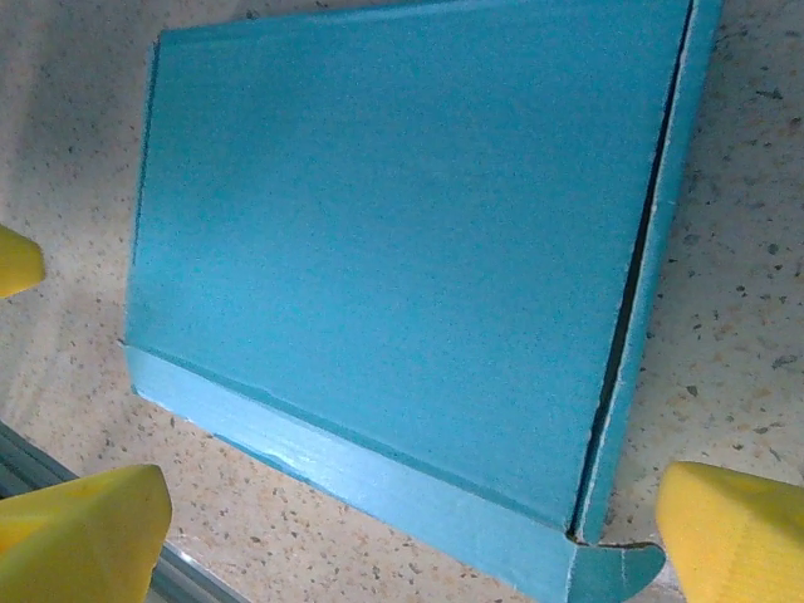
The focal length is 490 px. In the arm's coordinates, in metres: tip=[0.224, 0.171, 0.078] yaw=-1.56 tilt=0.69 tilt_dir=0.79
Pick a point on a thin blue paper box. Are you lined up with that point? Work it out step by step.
Thin blue paper box: pixel (406, 206)
Where the gripper would land if it went straight down: (490, 438)
Error right in the image ~ -0.023 m
Error up in the image ~ 0.063 m
Image right, in the arm's axes = (cos(yaw), sin(yaw)) = (cos(-1.56), sin(-1.56)) = (0.011, -1.000)
Image up, in the arm's axes = (-sin(yaw), cos(yaw)) = (1.000, 0.011)
Move = error right * image right + error up * image up = -0.023 * (0.011, -1.000) + 0.063 * (1.000, 0.011) = (0.063, 0.024) m
New position = tip + move = (0.224, 0.171) + (0.063, 0.024) = (0.287, 0.195) m
Length of the move = sqrt(0.063**2 + 0.024**2) = 0.067 m
Lined up (within 0.02 m)? 0.067 >= 0.02, so no
